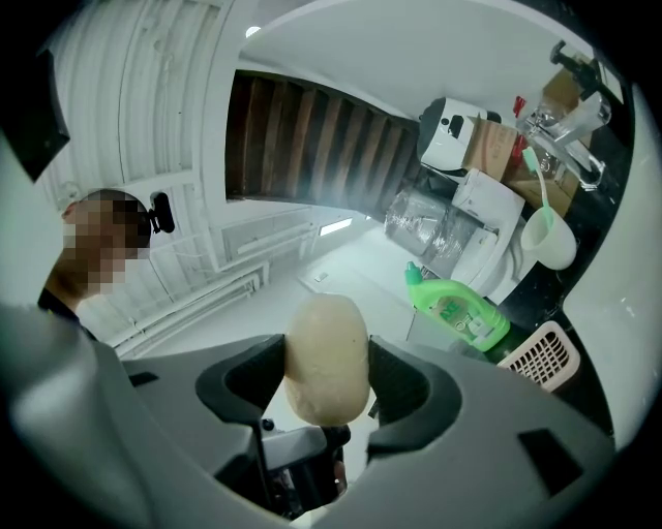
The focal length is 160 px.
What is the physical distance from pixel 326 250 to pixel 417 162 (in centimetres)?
242.4

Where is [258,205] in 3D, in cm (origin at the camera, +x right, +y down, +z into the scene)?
(-84.4, -66.8, 166.2)

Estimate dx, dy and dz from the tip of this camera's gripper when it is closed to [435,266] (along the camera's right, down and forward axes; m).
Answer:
(0.879, -0.022, 1.039)

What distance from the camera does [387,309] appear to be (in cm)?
256.7

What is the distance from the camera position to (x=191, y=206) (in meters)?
1.228

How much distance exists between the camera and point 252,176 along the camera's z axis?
140.9 cm

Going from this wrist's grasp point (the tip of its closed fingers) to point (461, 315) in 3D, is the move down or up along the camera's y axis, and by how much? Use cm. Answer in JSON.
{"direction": "down", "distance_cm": 4.1}

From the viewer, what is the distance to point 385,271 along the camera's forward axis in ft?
11.184

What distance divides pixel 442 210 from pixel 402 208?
0.312m

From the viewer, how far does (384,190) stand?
2096mm

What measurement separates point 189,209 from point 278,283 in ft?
5.394

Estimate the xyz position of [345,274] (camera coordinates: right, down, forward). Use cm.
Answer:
(30.4, 23.7, 303.6)

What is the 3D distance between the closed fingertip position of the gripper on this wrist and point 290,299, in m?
2.336

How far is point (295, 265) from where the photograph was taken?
290.6 cm

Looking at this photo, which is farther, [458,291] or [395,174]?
[395,174]

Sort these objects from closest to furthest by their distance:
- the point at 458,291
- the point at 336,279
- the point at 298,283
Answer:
the point at 458,291
the point at 298,283
the point at 336,279

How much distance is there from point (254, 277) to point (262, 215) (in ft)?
2.898

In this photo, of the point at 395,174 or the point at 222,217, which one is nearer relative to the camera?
the point at 222,217

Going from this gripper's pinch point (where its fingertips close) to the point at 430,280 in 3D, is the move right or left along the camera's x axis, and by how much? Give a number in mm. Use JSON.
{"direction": "right", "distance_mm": 188}

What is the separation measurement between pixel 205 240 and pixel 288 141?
129.9cm

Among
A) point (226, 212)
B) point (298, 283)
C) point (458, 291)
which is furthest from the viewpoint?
point (298, 283)

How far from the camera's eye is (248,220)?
5.493 feet

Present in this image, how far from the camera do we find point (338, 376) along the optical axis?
3.57 inches

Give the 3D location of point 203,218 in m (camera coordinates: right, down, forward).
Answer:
(-1.162, -0.401, 1.165)

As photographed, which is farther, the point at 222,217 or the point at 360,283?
the point at 360,283

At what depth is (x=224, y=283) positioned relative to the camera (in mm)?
1717

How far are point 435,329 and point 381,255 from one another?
229.4cm
